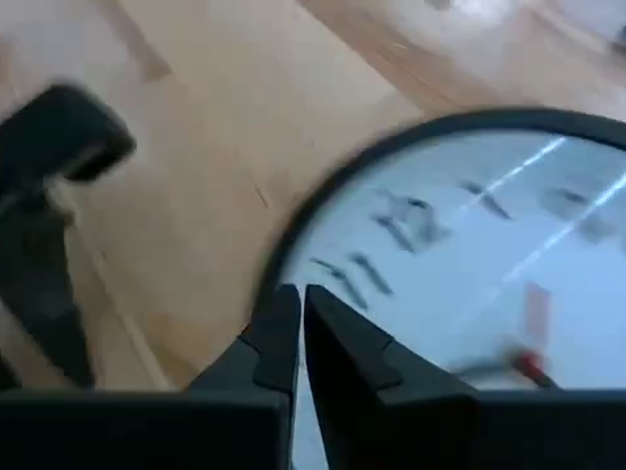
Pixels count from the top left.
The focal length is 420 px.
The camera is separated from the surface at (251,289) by 20.6 cm.
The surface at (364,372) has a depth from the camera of 6.4 cm.
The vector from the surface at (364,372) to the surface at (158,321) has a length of 16.3 cm.
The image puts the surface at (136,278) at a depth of 21.3 cm.
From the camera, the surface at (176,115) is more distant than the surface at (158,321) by 5.0 cm.
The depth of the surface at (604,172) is 21.7 cm.
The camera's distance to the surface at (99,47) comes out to 27.9 cm.
